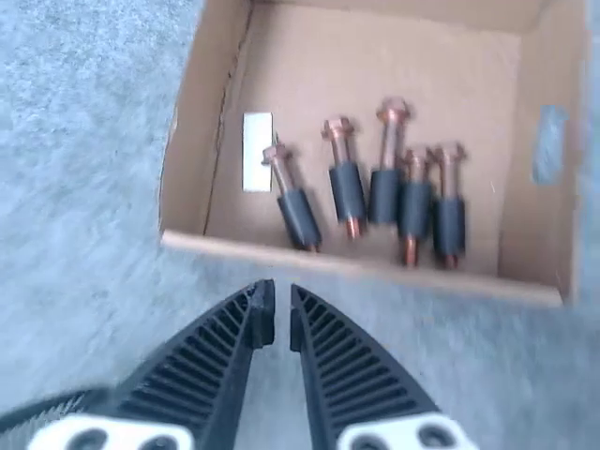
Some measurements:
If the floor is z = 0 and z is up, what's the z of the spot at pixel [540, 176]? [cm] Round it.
3
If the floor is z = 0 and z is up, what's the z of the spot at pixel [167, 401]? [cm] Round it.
17
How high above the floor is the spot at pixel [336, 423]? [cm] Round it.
17
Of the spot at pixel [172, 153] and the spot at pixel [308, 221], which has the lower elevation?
spot at pixel [308, 221]
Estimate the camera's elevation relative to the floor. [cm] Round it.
26
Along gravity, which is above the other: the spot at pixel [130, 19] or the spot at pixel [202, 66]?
spot at pixel [202, 66]
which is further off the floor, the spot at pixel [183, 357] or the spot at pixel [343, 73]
spot at pixel [183, 357]
